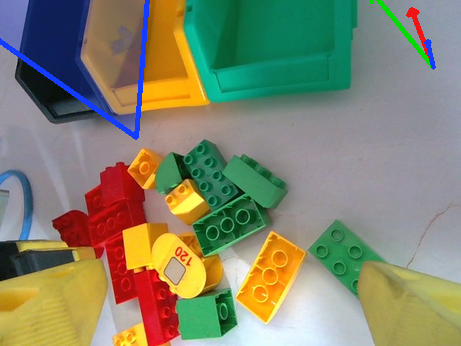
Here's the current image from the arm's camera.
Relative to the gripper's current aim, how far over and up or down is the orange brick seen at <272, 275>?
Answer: 1.3 inches right; 4.0 inches down
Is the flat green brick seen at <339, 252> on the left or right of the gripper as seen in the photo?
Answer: right
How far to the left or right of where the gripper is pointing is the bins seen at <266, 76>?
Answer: 1.0 inches right
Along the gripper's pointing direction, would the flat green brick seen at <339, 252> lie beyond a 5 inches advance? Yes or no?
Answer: no
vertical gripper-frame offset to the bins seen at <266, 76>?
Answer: 1.6 inches up
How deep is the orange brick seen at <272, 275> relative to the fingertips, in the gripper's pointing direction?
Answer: approx. 3.7 inches
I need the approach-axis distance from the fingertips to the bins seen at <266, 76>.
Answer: approx. 6.7 inches
